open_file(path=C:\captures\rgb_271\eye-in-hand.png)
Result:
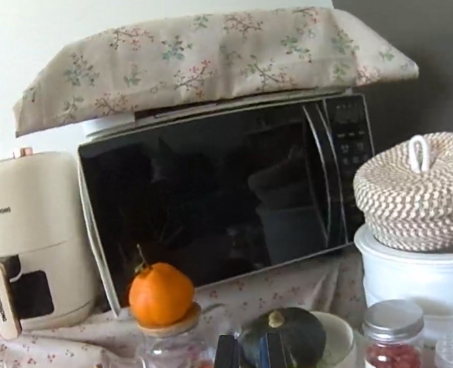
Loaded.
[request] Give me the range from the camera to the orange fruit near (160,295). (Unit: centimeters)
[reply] 42.7 centimetres
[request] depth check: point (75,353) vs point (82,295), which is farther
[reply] Point (82,295)
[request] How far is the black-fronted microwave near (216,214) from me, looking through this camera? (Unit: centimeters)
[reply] 56.5 centimetres
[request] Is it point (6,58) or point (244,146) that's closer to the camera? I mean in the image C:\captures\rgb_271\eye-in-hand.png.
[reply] Point (244,146)
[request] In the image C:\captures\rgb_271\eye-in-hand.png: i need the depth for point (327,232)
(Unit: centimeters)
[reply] 61.4 centimetres
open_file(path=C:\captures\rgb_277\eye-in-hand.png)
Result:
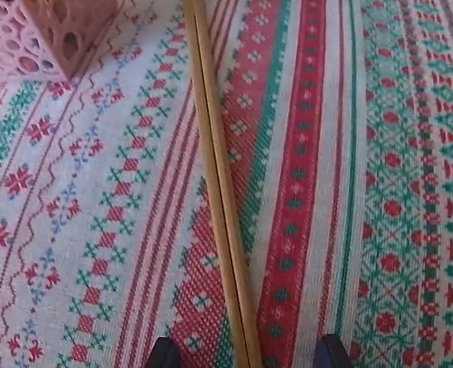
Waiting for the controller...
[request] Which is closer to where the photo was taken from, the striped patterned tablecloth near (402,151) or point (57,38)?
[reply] The striped patterned tablecloth near (402,151)
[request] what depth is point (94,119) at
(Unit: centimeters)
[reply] 17.0 centimetres
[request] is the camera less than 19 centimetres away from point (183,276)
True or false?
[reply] True
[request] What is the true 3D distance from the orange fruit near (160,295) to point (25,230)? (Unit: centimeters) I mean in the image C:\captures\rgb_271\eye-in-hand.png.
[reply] 27.8 centimetres
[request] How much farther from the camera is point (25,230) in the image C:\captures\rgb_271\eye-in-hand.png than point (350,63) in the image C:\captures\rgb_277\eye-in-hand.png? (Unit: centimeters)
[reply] 37.4 centimetres
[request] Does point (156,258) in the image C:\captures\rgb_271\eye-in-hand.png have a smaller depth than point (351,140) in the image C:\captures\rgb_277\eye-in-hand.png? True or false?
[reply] False
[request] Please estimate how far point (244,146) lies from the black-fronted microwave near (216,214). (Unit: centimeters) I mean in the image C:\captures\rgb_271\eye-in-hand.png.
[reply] 10.9 centimetres
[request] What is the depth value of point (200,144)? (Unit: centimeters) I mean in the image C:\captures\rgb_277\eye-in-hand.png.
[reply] 15.5 centimetres
